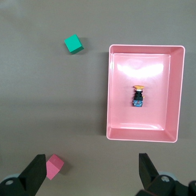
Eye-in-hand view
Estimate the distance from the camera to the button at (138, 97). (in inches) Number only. 23.3
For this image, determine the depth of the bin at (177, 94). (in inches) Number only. 21.0
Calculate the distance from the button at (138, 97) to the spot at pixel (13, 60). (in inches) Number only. 20.6
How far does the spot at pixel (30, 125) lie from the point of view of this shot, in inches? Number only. 26.8
